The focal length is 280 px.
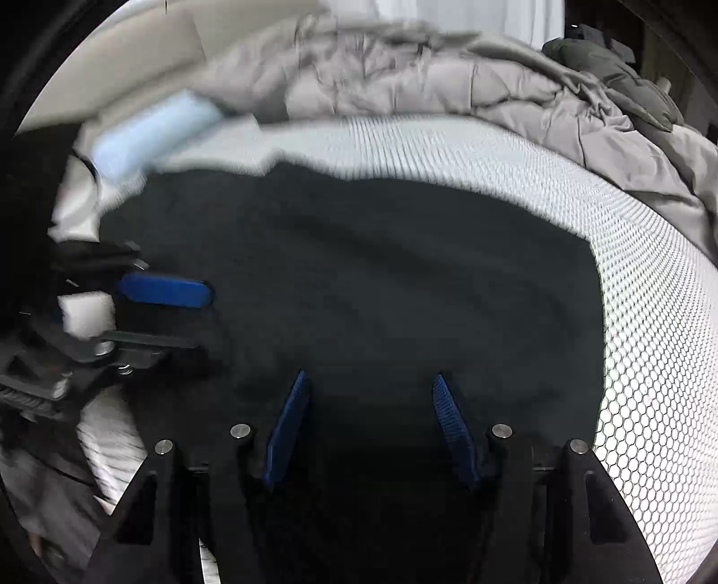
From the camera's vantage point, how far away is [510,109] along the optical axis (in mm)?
365

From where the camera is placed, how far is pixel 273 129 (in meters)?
0.486

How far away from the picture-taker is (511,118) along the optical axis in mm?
370

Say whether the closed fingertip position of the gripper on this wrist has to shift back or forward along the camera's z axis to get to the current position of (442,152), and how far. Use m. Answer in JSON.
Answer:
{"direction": "forward", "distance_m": 0.220}

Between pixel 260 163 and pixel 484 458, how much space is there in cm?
49.8

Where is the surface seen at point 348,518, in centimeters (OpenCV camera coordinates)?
(-0.8, 10.7, 11.3)

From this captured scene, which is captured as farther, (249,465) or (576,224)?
(576,224)

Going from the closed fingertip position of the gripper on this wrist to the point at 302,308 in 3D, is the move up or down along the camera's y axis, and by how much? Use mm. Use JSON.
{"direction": "up", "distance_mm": 36}

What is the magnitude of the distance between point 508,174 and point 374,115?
0.292 metres

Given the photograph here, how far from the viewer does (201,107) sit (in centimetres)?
56.1

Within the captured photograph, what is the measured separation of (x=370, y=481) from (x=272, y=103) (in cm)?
71.7

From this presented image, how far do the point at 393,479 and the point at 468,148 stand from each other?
0.423m

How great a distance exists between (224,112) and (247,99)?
0.141 meters

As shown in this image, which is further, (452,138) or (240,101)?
(240,101)

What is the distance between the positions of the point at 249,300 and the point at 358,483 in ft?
0.463

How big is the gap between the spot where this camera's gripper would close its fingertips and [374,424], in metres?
0.026

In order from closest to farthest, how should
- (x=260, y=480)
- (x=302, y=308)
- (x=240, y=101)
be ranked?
(x=260, y=480)
(x=302, y=308)
(x=240, y=101)

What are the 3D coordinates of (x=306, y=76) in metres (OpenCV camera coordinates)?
(-0.134, -0.531, 0.466)

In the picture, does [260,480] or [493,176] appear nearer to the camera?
[260,480]

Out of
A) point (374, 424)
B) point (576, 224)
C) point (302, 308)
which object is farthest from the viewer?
point (576, 224)

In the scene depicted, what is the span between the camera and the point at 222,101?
55.4cm

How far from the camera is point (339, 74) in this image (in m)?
0.456

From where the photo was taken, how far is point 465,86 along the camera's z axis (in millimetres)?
384

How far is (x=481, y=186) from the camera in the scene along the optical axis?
295 millimetres

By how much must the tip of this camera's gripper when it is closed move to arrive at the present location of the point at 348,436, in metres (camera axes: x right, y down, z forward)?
(-0.009, 0.030, 0.005)

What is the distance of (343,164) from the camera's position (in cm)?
35.9

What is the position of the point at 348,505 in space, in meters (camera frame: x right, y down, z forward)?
(-0.008, 0.101, 0.116)
